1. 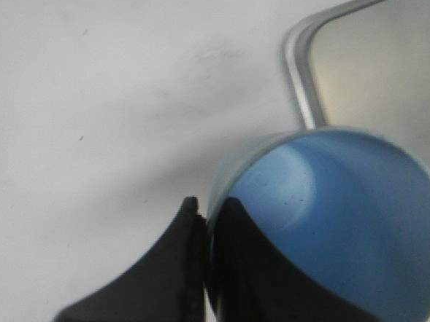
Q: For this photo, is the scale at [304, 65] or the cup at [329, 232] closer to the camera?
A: the cup
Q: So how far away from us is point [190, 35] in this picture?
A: 23.8cm
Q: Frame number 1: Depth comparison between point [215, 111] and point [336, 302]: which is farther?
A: point [215, 111]
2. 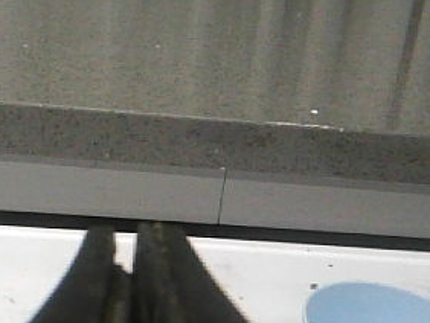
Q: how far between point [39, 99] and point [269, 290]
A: 20.5cm
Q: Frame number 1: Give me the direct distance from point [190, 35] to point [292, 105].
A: 8.4cm
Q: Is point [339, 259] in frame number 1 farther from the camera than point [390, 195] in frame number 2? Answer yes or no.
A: no
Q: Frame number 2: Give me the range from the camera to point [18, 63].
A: 59.1cm
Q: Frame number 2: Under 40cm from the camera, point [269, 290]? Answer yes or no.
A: no
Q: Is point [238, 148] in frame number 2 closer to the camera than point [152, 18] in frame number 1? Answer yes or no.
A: no
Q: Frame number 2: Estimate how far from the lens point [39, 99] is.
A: 51.7cm
